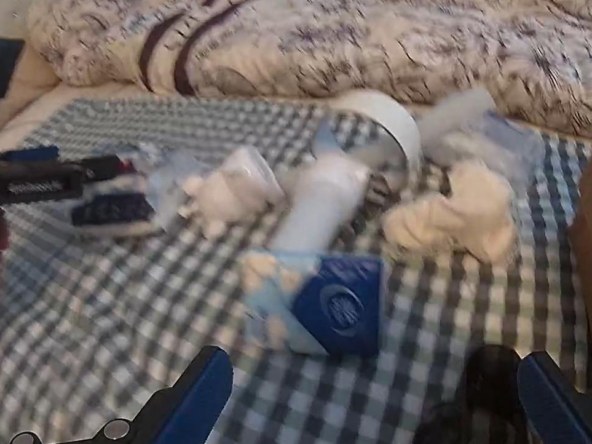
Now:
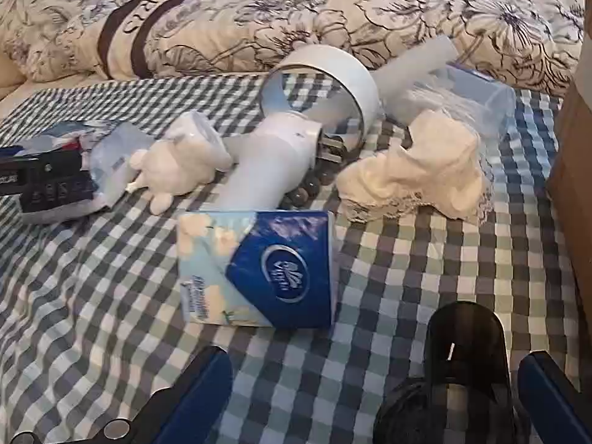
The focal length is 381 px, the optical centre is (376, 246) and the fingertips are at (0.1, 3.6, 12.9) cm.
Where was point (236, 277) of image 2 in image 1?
[300, 312]
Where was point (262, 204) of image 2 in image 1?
[317, 243]
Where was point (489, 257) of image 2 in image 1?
[514, 298]
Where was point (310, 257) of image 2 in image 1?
[365, 298]
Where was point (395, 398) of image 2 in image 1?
[430, 417]
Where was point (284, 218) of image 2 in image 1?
[344, 262]
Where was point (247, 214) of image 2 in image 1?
[310, 257]
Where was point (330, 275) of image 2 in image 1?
[379, 312]
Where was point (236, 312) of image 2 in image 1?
[297, 341]
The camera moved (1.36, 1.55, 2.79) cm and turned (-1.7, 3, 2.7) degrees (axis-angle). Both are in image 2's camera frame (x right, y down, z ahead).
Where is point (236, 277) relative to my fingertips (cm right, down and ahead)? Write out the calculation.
Match in image 1: (300, 312)
Lens distortion: too large to triangulate
Depth ~ 15.6 cm
Right of the camera ~ -6.0 cm
Down from the camera ~ 1.4 cm
From the fingertips = (right, down, depth) - fingertips = (-6.0, 1.4, 15.6) - (0.1, 3.6, 12.9) = (-6.1, -2.2, 2.7) cm
Between the fingers? no
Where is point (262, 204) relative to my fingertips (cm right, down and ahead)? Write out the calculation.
Match in image 1: (317, 243)
Lens distortion: too large to triangulate
Depth ~ 18.8 cm
Right of the camera ~ -5.8 cm
Down from the camera ~ -2.1 cm
From the fingertips = (right, down, depth) - fingertips = (-5.8, -2.1, 18.8) - (0.1, 3.6, 12.9) = (-5.9, -5.7, 5.9) cm
Between the fingers? no
